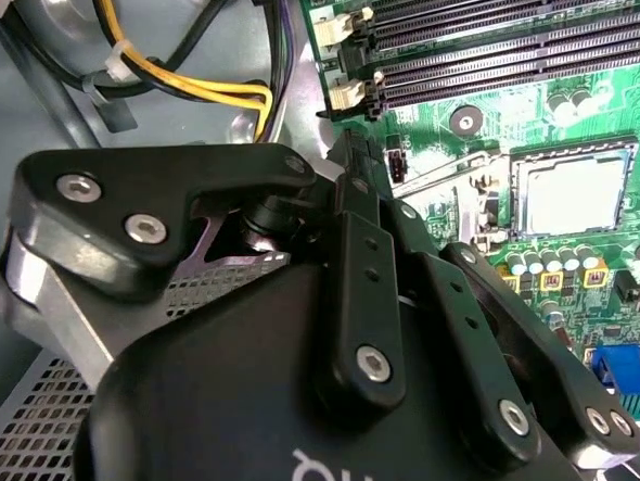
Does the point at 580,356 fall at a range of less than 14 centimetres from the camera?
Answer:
Nope.
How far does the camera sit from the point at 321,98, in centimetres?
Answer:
It's about 16.9 centimetres away.
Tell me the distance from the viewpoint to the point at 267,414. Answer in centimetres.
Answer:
Close to 6.0 centimetres.
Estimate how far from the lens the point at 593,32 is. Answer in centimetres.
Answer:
About 13.1 centimetres from the camera.
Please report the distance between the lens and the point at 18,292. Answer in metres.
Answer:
That's 0.078 metres.
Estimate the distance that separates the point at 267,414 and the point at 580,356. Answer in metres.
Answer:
Best guess: 0.233 metres.
